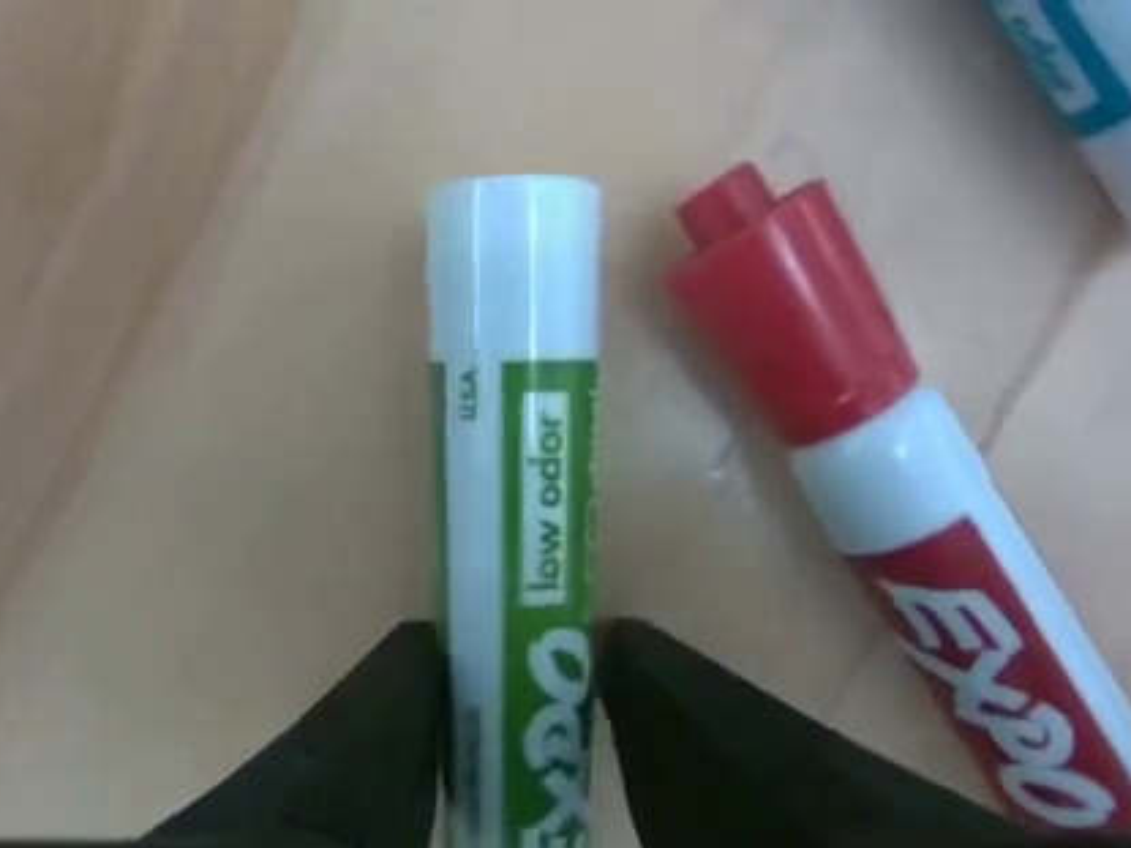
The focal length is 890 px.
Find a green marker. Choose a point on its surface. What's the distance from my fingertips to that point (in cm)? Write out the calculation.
Where the fingertips would meet: at (525, 647), depth ≈ 10.9 cm
Green marker: at (516, 492), depth ≈ 7.8 cm
Forward = object depth − fingertip depth = 7.8 − 10.9 = -3.1 cm
Right of the fingertips ≈ -0.4 cm
Down from the fingertips ≈ -1.9 cm
Total distance = √(forward² + right² + down²) = √((-3.1)² + (-0.4)² + (-1.9)²) = 3.7 cm
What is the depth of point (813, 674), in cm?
9.3
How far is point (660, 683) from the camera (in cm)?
8.6
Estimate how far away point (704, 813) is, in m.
0.076
